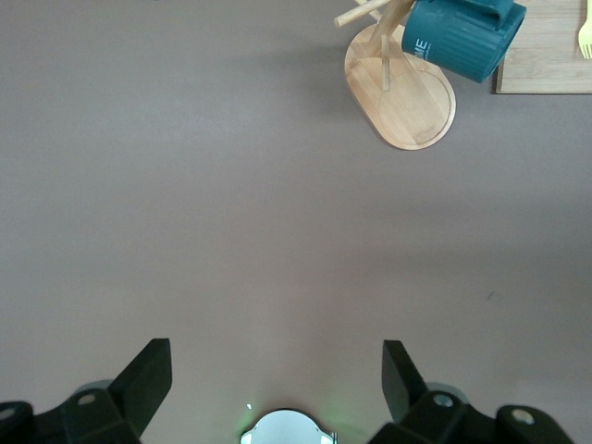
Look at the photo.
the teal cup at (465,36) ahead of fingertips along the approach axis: 21 cm
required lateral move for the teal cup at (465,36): Right
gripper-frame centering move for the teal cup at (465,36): Right 18 cm, then up 23 cm
